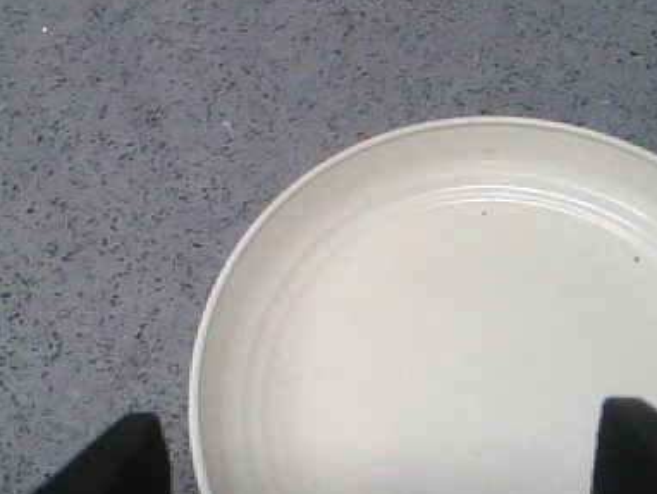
Q1. Left or right of the gripper: the white plate?
A1. Right

Q2. How far must the end effector move forward until its tips are level with the white plate?
A2. 16.0 cm

